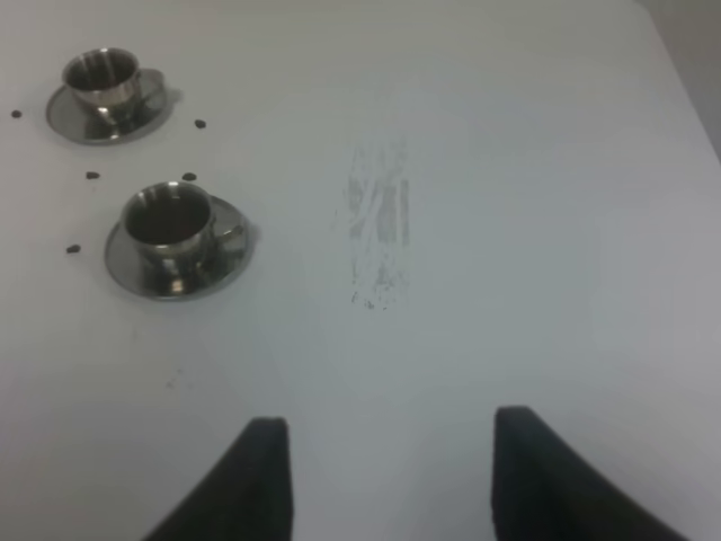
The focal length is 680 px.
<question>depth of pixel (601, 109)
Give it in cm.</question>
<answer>about 57.0 cm</answer>
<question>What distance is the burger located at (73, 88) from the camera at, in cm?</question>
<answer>I can't see the burger here.</answer>
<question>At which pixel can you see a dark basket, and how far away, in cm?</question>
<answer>I don't see a dark basket.</answer>
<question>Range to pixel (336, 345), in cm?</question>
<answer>about 41.3 cm</answer>
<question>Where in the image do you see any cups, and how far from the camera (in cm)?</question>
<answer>(101, 73), 53.0 cm</answer>
